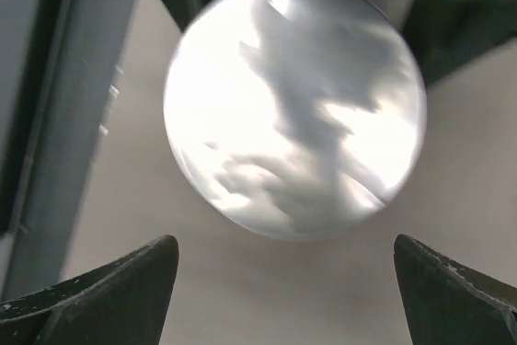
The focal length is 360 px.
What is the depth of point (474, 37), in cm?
10.4
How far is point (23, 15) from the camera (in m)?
0.165
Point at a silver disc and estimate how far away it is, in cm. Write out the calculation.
Pixel: (295, 96)
Endpoints: (201, 13), (388, 201)
Span in pixels = √((388 − 201)² + (201 − 13)²) = 265 px
Physical span ≈ 8.4 cm
Distance = focal length × physical span / span in pixels = 360 × 8.4 / 265 = 11.4 cm
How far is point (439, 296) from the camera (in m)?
0.104
